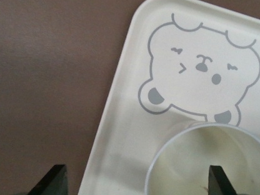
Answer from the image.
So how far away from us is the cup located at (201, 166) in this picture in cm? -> 21.3
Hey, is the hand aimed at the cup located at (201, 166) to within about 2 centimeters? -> No
